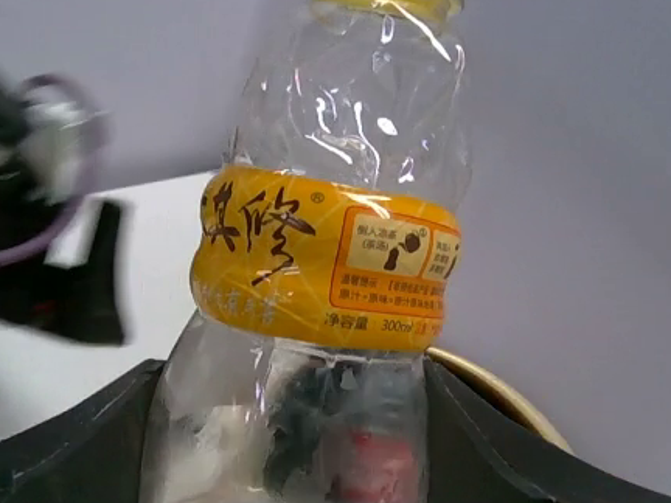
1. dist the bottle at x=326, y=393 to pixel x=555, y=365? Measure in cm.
They're about 64.1 cm apart.
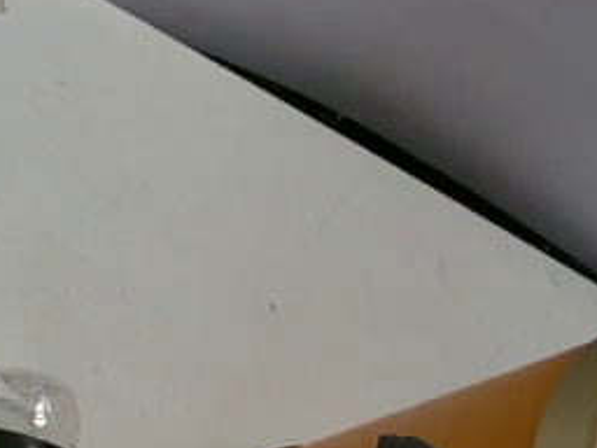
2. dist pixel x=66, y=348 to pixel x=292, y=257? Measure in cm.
They're about 18.9 cm apart.
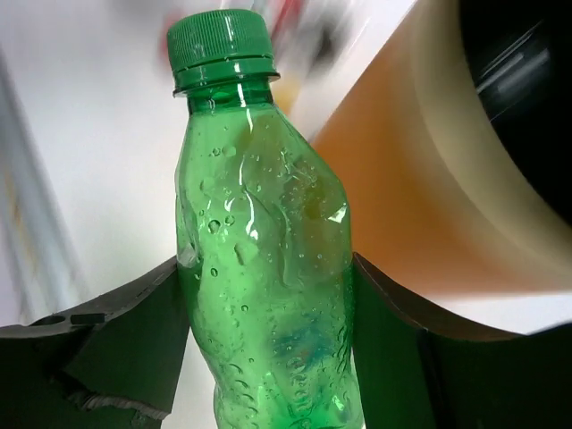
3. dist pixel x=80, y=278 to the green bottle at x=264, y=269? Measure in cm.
They're about 31.1 cm apart.
